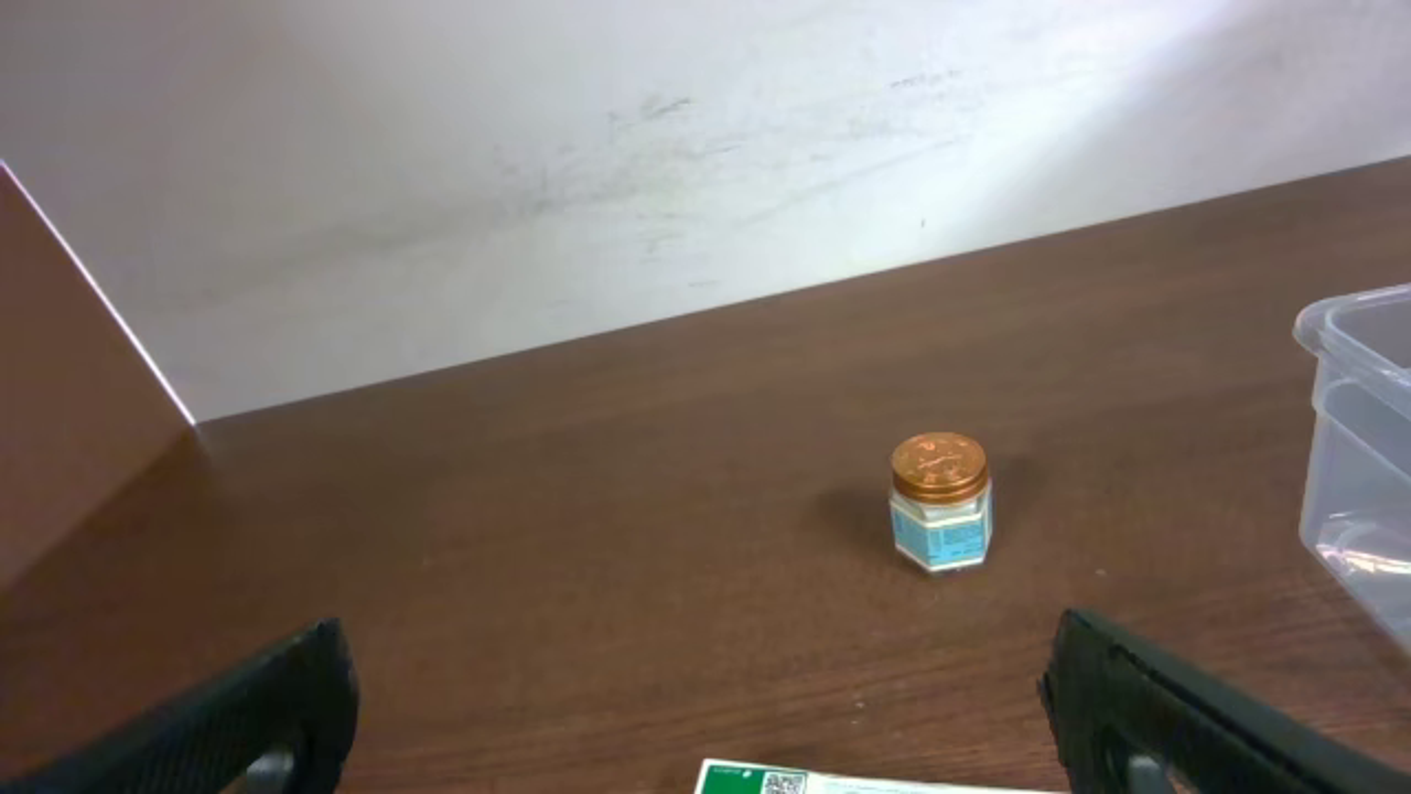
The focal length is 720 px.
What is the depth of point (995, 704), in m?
0.261
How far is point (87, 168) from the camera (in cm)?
56.7
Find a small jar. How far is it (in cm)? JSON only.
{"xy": [942, 514], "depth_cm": 29.9}
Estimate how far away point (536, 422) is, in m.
0.528
